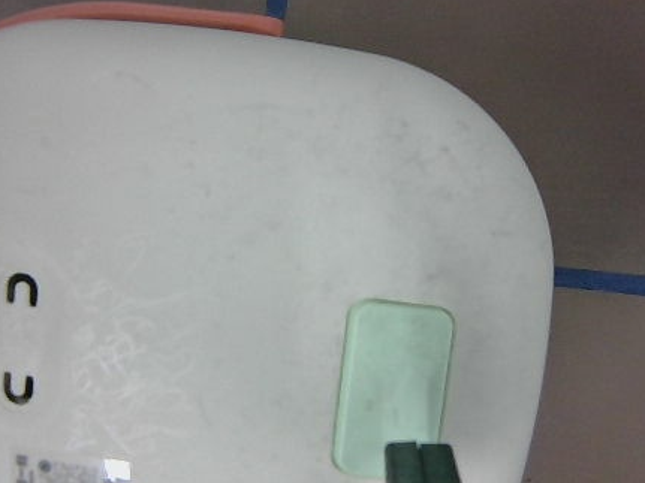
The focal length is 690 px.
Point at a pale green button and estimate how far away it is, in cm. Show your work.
Position in the image: (398, 343)
Edge pixels: (339, 384), (445, 395)
Apparent size = √((445 − 339)² + (395 − 384)²) = 107 px
Actual size ≈ 2.6 cm
Distance = focal length × actual size ÷ apparent size = 690 × 2.6 ÷ 107 = 16.8 cm
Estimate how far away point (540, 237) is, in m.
0.173
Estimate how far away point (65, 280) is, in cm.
16.9
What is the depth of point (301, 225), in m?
0.164
